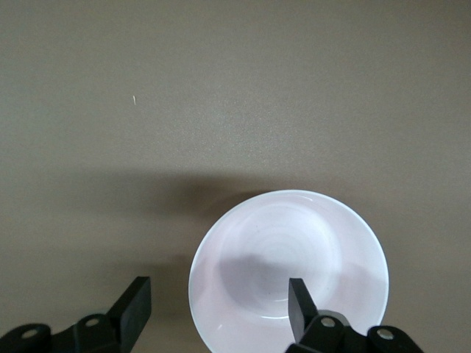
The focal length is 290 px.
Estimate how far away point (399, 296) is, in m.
0.218
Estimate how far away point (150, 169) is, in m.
0.203
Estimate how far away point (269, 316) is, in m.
0.213
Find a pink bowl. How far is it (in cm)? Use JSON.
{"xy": [288, 264], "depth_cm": 21.2}
